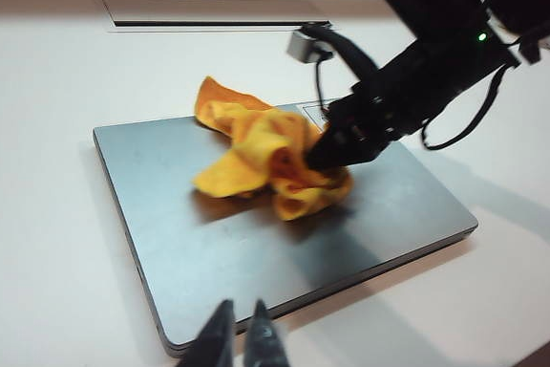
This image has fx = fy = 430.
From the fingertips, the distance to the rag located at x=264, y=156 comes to 29 cm.
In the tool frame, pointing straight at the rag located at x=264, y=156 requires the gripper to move down.
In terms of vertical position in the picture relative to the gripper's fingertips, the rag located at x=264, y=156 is further up.
